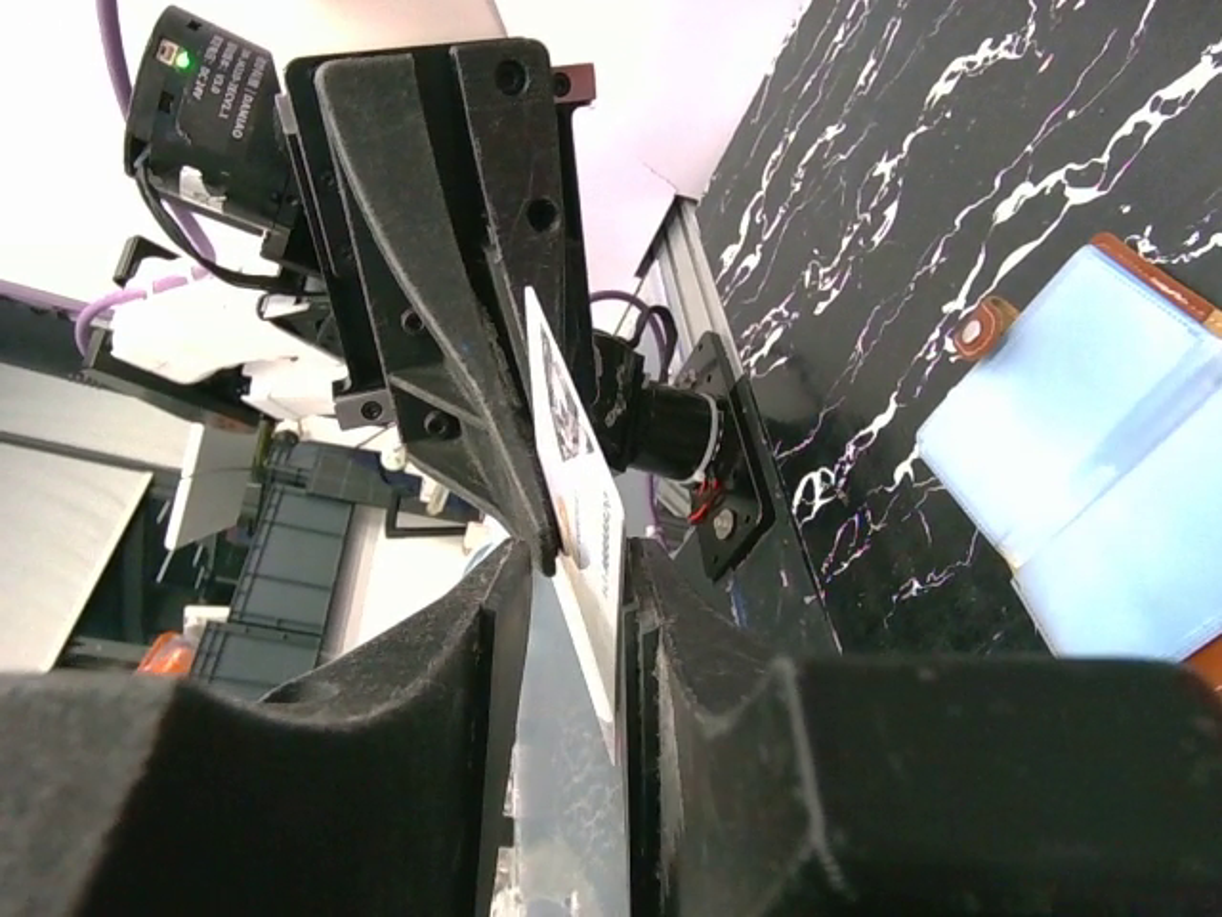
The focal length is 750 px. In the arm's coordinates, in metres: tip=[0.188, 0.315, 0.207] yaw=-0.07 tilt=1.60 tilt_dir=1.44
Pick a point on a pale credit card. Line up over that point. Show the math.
Pale credit card: pixel (583, 491)
Going straight down, the gripper lands at: (571, 550)
Offset right in the image: about 0.025 m
Offset up in the image: about -0.008 m (as if seen from straight overhead; perspective puts the point's pixel above the landing spot)
Image right, in the arm's axes = (cos(yaw), sin(yaw)) = (cos(-0.07), sin(-0.07)) = (0.998, -0.070)
Image up, in the arm's axes = (-sin(yaw), cos(yaw)) = (0.070, 0.998)
Move = offset right * image right + offset up * image up = 0.025 * (0.998, -0.070) + (-0.008) * (0.070, 0.998) = (0.024, -0.010) m
Goal = tip + move = (0.188, 0.315) + (0.024, -0.010) = (0.212, 0.305) m
Length of the move = sqrt(0.024^2 + (-0.010)^2) = 0.026 m
Already lined up (within 0.02 m)? 0.026 >= 0.02, so no
